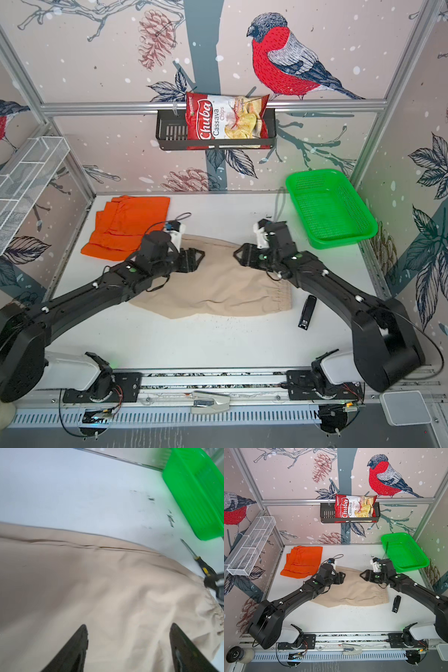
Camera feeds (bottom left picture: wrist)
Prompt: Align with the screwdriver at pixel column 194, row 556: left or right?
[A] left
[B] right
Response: B

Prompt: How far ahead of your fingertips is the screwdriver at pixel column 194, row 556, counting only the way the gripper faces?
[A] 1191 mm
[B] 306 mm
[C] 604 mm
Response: B

